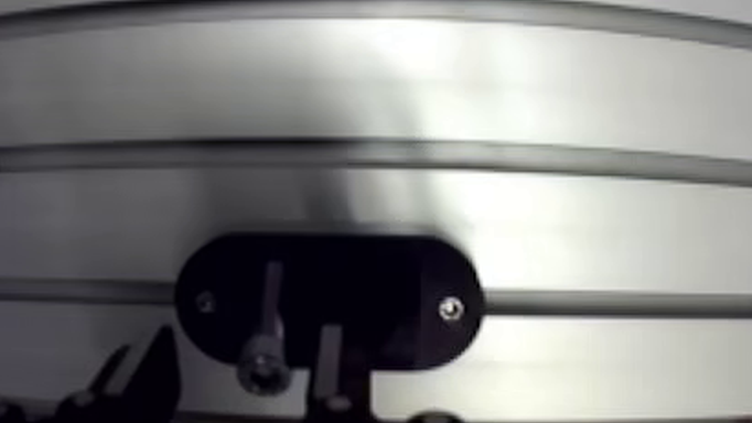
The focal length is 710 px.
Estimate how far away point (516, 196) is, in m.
0.231
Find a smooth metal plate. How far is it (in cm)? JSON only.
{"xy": [430, 79], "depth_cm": 22.2}
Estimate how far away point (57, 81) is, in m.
0.225
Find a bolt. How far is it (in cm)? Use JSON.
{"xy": [451, 310], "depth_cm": 22.9}
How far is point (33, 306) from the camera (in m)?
0.246
